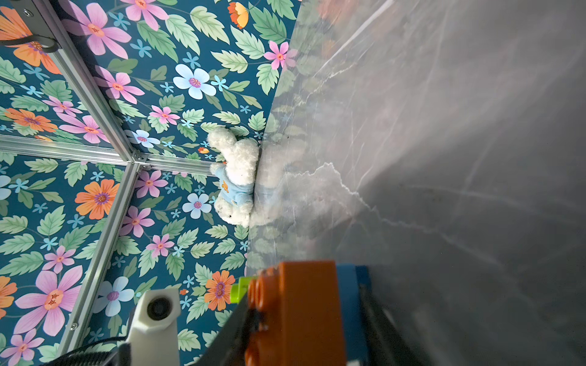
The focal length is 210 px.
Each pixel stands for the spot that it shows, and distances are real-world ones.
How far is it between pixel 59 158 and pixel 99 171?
107 mm

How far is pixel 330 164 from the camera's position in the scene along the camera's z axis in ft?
0.519

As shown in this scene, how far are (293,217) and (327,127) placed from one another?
9.9cm

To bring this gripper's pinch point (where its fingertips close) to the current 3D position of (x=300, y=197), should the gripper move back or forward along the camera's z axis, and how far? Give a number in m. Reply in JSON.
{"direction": "forward", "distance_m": 0.115}

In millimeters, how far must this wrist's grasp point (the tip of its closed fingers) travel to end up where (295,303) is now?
31

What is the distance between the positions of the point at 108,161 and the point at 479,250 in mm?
901

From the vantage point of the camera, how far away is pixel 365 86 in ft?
0.417

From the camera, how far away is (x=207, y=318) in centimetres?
59.7

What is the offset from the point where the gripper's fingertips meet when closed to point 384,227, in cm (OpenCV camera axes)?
(3.9, -2.8, 0.4)

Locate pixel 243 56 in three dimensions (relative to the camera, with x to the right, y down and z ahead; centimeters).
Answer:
(-11.8, -22.5, 40.6)

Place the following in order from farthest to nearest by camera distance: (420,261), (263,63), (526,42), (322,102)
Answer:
(263,63), (322,102), (420,261), (526,42)

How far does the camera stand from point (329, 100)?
0.173 meters

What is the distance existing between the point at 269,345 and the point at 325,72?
18.7cm

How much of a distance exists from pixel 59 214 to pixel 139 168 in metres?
0.216

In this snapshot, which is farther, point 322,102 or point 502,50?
point 322,102

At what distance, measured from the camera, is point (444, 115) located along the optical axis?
7.7cm

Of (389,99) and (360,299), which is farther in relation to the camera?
(389,99)

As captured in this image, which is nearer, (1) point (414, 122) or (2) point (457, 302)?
(2) point (457, 302)

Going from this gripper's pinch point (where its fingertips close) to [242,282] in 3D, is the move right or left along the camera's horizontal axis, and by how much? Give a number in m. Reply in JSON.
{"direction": "left", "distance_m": 0.048}

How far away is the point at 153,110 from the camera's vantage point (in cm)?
51.8

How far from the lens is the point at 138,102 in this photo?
49.5 cm

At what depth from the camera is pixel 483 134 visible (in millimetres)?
65

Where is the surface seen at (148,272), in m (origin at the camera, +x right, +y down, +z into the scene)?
(-0.449, 0.255, 0.594)

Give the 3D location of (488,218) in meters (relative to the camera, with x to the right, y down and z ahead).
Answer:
(0.055, 0.011, 0.061)

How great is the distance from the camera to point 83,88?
425 millimetres

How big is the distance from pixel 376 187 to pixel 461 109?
48mm

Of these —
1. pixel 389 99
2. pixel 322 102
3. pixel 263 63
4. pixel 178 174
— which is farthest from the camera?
pixel 178 174
